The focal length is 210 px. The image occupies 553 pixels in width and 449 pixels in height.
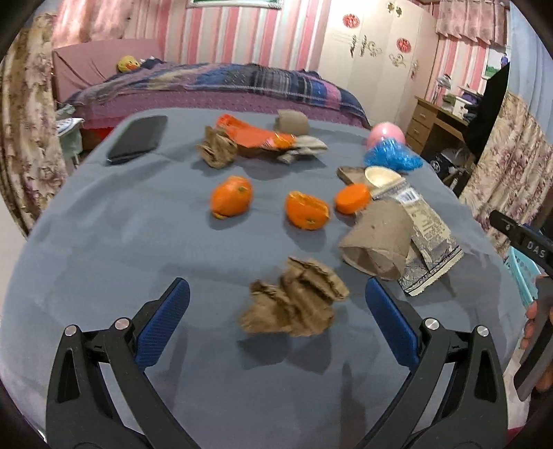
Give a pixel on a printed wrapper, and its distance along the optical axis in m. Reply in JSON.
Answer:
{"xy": [425, 225], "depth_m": 0.185}

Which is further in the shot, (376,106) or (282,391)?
(376,106)

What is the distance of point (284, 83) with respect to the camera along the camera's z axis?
103.0cm

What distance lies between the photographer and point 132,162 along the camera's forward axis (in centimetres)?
21.8

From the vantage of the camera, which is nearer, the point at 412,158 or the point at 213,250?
the point at 213,250

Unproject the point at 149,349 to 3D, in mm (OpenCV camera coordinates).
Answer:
(-49, 50, 60)

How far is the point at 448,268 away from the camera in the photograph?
154mm

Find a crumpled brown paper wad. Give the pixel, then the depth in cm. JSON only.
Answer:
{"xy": [294, 304], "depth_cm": 11.9}

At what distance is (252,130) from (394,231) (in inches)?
9.96

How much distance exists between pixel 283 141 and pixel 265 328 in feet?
0.70

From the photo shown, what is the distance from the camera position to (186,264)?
0.15m

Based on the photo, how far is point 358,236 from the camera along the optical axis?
159 mm

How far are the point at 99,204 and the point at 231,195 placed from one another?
153 millimetres

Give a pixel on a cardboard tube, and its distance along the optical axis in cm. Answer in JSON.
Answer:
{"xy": [380, 242], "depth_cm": 14.7}

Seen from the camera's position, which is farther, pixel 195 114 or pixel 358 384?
pixel 195 114

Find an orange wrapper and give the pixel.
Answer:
[259, 136]

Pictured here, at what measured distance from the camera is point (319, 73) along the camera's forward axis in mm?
2017

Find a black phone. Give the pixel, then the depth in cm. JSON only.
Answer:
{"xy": [138, 138], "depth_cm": 26.5}

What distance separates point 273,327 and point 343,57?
8.967ft

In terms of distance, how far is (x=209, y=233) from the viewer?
0.18 metres

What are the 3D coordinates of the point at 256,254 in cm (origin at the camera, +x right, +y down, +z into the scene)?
(-1.6, 2.8, 16.9)

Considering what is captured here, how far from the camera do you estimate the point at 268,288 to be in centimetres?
12.5
